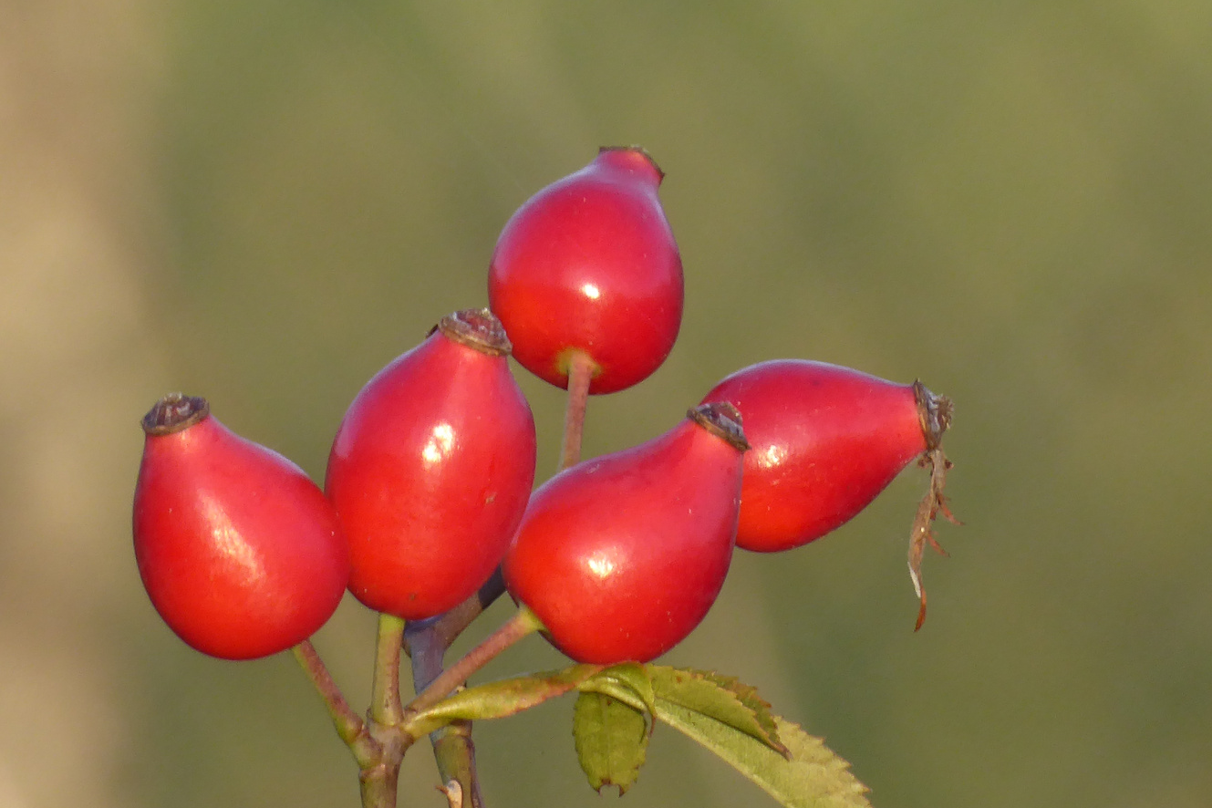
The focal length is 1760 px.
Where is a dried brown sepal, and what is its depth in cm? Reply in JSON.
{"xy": [925, 523], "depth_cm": 11.8}
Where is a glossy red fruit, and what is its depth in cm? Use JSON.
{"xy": [435, 470], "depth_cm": 10.2}
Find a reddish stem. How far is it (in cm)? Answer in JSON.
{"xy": [575, 409], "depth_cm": 12.0}
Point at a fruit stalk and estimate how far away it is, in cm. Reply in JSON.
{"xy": [476, 658], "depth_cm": 10.6}
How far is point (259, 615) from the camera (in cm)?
10.2
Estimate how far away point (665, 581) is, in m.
0.103
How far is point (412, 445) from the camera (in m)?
0.102
